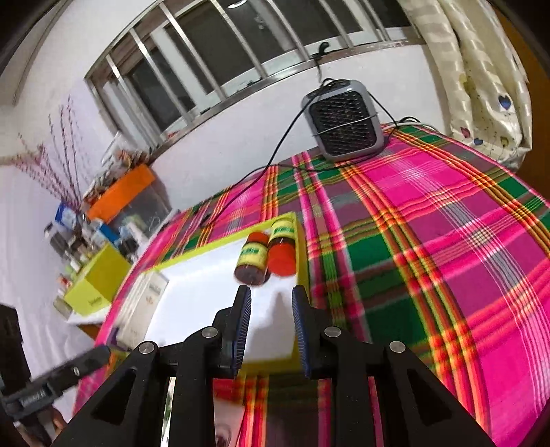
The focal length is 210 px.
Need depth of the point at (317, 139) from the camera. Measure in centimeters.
33.3 cm
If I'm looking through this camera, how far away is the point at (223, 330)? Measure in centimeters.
8.1 cm
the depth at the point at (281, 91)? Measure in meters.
0.506 m
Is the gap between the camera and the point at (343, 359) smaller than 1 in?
no
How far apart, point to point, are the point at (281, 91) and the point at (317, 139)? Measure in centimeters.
30.8 cm
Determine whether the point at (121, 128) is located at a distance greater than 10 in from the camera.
yes
